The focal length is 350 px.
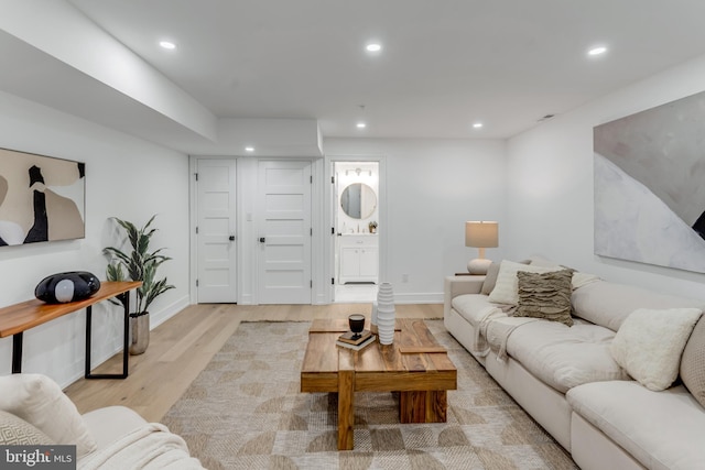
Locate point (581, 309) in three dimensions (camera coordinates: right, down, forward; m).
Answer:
(1.84, 0.60, 2.81)

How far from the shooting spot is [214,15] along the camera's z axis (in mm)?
1946

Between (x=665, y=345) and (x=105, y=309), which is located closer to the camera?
(x=665, y=345)

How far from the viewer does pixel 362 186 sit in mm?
6992

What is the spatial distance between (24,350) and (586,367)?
11.5 feet

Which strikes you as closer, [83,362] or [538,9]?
[538,9]

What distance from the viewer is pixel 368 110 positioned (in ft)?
12.1

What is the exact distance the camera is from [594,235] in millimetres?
3305

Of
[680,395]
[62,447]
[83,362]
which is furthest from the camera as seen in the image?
[83,362]

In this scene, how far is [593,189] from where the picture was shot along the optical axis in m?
3.32

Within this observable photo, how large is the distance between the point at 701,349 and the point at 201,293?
5088 millimetres

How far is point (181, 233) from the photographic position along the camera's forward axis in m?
4.70

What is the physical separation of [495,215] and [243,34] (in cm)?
413

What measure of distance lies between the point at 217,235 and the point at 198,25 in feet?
11.0

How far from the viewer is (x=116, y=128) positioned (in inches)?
126

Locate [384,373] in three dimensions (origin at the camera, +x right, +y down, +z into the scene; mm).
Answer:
(186, 792, 1997)

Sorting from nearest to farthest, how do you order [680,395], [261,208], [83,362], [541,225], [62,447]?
[62,447] < [680,395] < [83,362] < [541,225] < [261,208]

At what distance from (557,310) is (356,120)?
2.81 meters

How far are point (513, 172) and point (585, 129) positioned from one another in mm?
1432

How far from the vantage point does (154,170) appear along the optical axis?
3986mm

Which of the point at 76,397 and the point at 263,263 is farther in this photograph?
the point at 263,263

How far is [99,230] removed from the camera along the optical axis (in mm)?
3084

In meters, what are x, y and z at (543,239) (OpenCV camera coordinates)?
(2.28, 0.05, 4.17)
